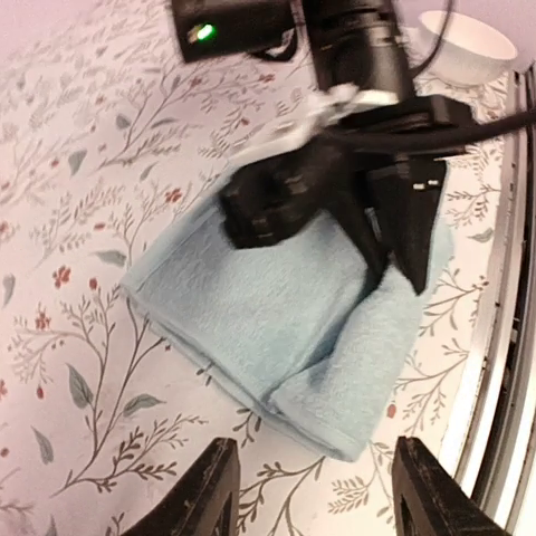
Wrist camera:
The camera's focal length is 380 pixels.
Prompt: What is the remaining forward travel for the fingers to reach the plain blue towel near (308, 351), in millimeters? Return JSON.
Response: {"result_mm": 107}

